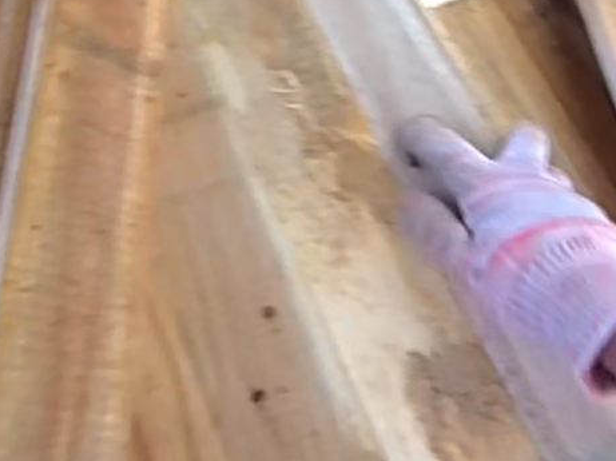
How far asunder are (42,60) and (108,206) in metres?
0.084

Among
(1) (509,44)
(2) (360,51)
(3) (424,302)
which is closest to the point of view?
(3) (424,302)

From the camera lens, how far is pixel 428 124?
50.2 cm

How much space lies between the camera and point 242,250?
498 millimetres

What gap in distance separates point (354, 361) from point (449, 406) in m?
0.055

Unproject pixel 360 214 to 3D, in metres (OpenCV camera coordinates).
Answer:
(0.030, -0.009, 0.501)

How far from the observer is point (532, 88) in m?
0.600

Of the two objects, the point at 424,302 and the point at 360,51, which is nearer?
the point at 424,302

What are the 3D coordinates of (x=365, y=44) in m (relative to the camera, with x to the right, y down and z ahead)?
(0.036, -0.117, 0.541)

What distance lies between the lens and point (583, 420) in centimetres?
45.8

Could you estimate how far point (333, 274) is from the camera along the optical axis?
0.491 m

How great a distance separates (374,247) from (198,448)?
0.448 feet

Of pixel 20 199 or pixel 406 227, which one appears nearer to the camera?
pixel 20 199

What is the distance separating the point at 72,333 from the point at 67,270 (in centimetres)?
2.9

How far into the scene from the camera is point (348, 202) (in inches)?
19.84

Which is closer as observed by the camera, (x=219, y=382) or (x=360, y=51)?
(x=219, y=382)

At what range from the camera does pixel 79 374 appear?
0.426 metres

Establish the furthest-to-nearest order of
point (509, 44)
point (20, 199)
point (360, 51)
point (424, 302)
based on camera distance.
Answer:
1. point (509, 44)
2. point (360, 51)
3. point (424, 302)
4. point (20, 199)

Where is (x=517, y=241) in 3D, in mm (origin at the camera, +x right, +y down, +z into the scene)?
(106, 6, 433)

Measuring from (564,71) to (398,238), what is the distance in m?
0.210

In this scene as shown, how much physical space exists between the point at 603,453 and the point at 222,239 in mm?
233

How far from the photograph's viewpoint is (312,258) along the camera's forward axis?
494 millimetres

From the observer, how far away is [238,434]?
0.466 meters
